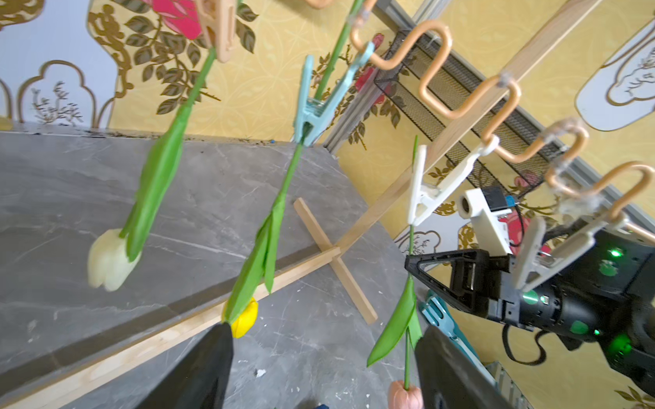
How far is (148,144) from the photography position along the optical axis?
445 millimetres

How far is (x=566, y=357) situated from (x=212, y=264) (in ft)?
2.51

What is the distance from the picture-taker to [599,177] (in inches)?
20.14

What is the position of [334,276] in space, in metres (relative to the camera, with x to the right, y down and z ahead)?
(0.014, 0.132, 0.525)

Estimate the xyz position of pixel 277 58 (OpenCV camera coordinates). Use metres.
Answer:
(-0.105, -0.286, 0.528)

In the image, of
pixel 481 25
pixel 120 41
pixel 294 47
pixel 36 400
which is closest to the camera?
pixel 36 400

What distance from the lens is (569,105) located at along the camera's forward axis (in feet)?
1.81

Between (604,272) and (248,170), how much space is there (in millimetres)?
542

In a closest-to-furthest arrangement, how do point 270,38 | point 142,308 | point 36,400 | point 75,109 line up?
point 36,400 < point 142,308 < point 75,109 < point 270,38

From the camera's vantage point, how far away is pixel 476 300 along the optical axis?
0.27 metres

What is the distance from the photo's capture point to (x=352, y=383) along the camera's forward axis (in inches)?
16.20

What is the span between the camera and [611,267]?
24.7 cm

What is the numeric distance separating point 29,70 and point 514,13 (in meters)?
0.88

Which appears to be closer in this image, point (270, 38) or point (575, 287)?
point (575, 287)

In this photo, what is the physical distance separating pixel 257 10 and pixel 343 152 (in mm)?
515

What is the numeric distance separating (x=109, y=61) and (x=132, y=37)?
0.160 ft

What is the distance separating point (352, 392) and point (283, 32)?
0.60 meters

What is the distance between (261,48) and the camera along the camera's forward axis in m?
0.49

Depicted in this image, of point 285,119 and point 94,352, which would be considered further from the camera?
point 285,119

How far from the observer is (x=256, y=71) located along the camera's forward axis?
0.52 meters

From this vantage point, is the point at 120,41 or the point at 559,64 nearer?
the point at 120,41

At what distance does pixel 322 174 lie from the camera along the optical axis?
0.73 m

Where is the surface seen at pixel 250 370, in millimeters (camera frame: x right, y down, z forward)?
(-97, 195, 336)
